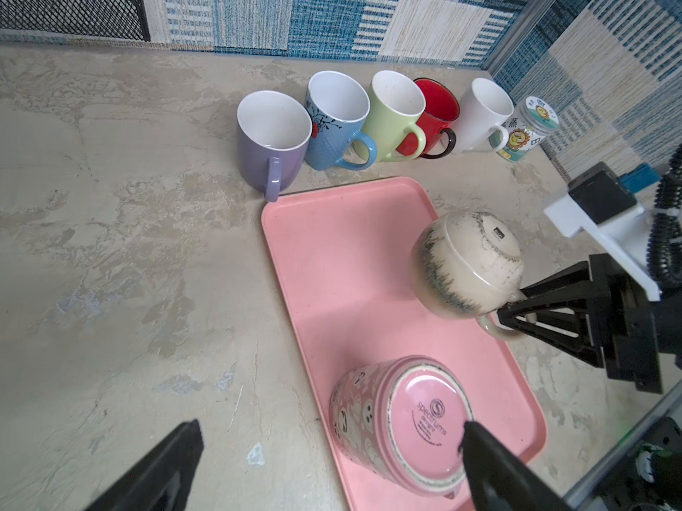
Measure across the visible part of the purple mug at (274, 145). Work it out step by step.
Real span ~ 13.1 cm
Opposite edges: (274, 91), (274, 201)
Apparent span = 201 - 91 = 110 px
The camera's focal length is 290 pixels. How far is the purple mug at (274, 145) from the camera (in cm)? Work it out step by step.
Distance from the camera = focal length * real span / apparent span = 290 * 13.1 / 110 = 34.5 cm
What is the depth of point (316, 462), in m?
0.28
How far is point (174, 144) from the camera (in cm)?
37.9
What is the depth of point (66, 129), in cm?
34.5
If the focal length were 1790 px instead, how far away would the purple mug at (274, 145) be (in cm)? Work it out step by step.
Distance from the camera = focal length * real span / apparent span = 1790 * 13.1 / 110 = 213.2 cm
